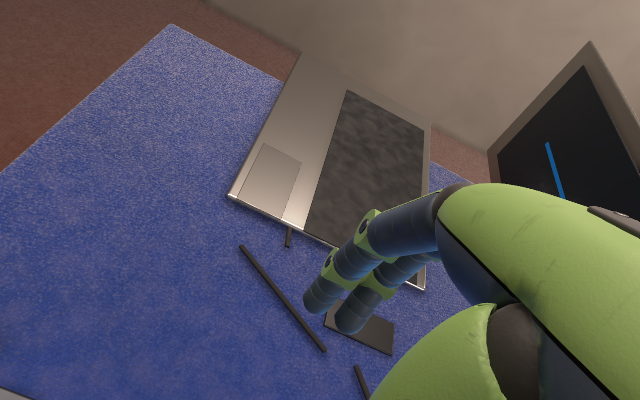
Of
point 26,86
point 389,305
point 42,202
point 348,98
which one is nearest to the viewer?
point 42,202

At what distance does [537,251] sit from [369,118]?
148.1cm

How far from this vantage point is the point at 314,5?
9.771 ft

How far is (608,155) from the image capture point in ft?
3.674

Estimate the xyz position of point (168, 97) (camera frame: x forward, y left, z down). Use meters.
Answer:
(1.213, 0.380, -0.257)

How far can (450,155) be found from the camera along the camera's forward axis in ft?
10.528

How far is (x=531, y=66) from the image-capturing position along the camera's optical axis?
2.969 m

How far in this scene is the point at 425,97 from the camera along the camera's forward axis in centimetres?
323.3

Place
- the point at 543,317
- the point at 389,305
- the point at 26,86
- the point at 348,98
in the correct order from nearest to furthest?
1. the point at 543,317
2. the point at 389,305
3. the point at 348,98
4. the point at 26,86

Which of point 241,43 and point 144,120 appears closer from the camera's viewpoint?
point 144,120

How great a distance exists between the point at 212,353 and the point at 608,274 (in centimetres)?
83.7

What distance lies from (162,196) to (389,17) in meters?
2.349

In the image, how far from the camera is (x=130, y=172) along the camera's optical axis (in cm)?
100.9

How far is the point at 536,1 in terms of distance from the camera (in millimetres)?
2730

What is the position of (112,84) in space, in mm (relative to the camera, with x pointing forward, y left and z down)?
(1156, 496, -276)

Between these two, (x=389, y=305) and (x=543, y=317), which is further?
(x=389, y=305)

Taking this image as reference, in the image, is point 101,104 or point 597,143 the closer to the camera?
point 101,104

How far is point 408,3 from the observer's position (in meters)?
2.867

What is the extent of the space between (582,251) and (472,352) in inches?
0.91

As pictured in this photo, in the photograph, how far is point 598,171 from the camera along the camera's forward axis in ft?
3.696

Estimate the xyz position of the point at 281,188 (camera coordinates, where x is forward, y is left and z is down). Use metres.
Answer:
(1.145, 0.091, -0.027)

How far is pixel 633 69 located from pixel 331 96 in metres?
2.306

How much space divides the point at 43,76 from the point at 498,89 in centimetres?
255.5
